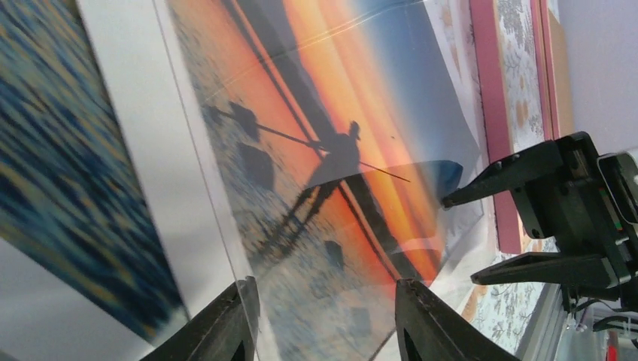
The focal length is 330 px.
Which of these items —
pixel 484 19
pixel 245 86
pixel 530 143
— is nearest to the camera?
pixel 245 86

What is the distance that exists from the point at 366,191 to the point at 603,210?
163 millimetres

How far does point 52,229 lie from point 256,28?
0.317ft

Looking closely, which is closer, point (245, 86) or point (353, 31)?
point (245, 86)

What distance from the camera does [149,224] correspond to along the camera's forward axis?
97 mm

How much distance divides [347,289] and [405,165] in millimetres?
88

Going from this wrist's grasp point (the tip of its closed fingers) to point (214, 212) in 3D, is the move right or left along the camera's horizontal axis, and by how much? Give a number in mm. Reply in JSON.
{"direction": "left", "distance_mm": 39}

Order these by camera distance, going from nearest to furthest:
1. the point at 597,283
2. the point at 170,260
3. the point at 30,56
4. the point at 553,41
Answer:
1. the point at 30,56
2. the point at 170,260
3. the point at 597,283
4. the point at 553,41

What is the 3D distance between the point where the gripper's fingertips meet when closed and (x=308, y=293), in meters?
0.05

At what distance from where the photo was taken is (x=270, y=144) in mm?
131

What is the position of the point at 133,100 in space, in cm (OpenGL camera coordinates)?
(-5.5, 2.3, -9.5)

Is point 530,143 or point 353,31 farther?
point 530,143

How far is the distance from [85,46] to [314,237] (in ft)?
0.34

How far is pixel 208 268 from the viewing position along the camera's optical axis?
0.11 metres

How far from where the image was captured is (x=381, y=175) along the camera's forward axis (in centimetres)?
18.8

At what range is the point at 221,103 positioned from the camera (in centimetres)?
11.7

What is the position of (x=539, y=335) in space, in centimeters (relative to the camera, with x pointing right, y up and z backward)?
(29.7, -21.2, -43.7)

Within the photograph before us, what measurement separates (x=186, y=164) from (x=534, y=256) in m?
0.26

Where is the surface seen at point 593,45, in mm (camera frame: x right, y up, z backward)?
(665, 327, -786)

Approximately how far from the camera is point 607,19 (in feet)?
2.50

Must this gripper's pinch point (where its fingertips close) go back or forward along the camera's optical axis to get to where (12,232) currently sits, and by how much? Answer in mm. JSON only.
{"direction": "back", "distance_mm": 20}

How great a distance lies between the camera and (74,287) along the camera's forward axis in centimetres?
8.3

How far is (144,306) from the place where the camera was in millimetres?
95

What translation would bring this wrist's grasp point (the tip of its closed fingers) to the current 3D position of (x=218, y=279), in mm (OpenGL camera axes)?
(-37, 0, -17)

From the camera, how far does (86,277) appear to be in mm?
85
